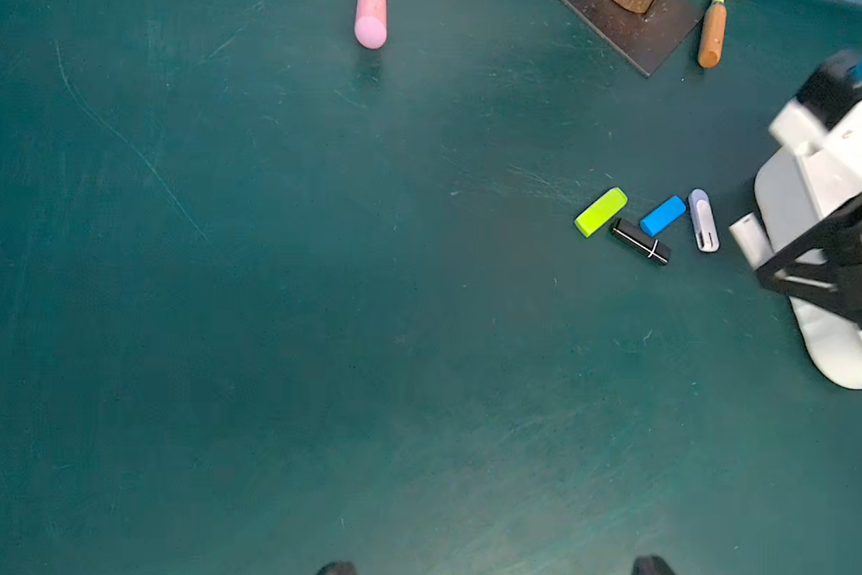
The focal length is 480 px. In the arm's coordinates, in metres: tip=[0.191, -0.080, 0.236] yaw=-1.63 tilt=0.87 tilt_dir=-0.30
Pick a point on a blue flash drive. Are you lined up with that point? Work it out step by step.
Blue flash drive: at (670, 211)
Spot straight below the gripper: (406, 495)
Offset right in the picture ≈ 0.213 m
Offset up in the picture ≈ 0.211 m
Picture right, in the arm's axes = (cos(yaw), sin(yaw)) = (cos(-1.63), sin(-1.63)) = (-0.059, -0.998)
Picture up, in the arm's axes = (-sin(yaw), cos(yaw)) = (0.998, -0.059)
Move = offset right · picture right + offset up · picture up = 0.213 · (-0.059, -0.998) + 0.211 · (0.998, -0.059) = (0.198, -0.225) m
Goal = tip + move = (0.191, -0.080) + (0.198, -0.225) = (0.389, -0.305) m
Length of the move = √(0.198² + (-0.225)²) = 0.300 m
Lined up (within 0.02 m)? 0.300 ≥ 0.02, so no
